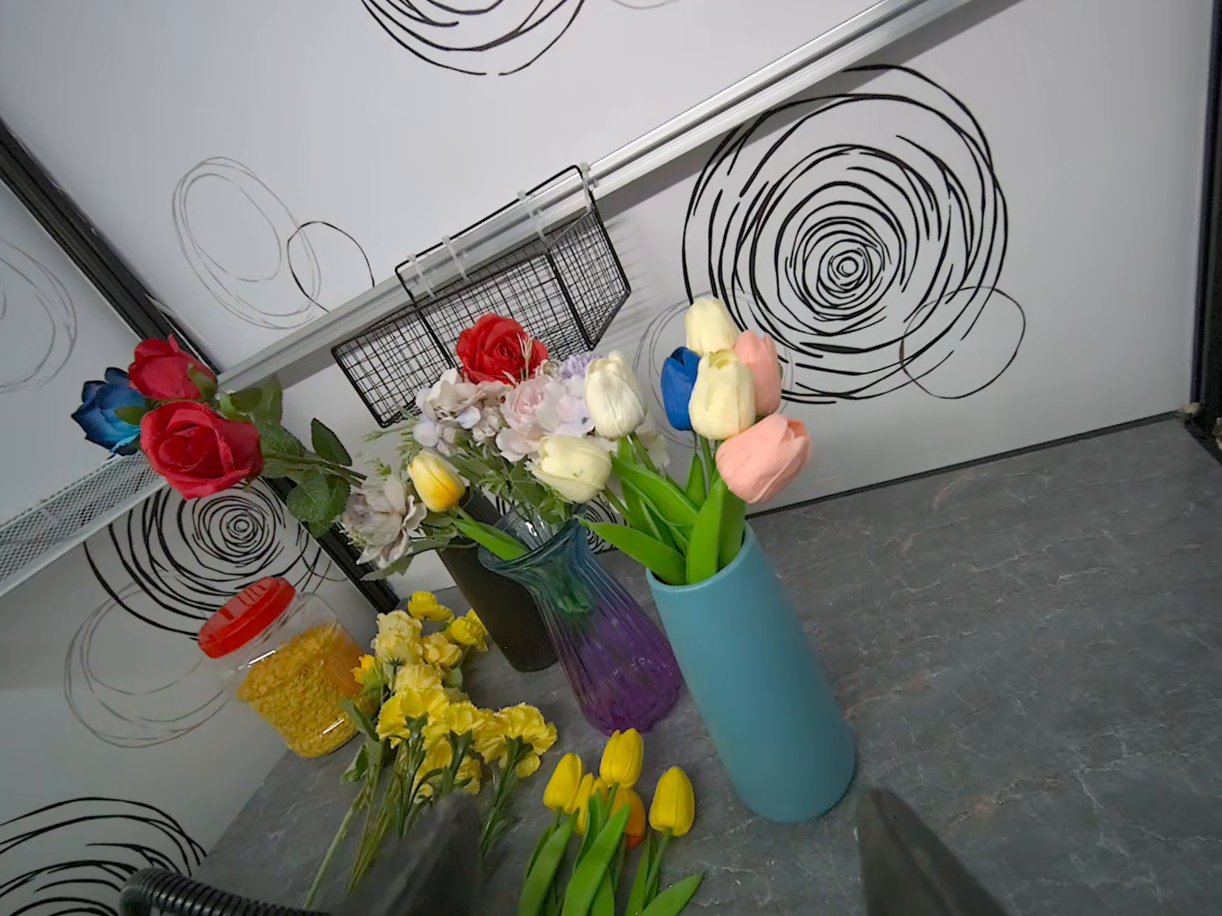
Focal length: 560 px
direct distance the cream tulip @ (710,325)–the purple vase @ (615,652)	29.5 centimetres
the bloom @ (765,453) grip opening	3.1 centimetres
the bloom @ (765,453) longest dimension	4.5 centimetres
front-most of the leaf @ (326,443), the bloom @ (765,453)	The bloom
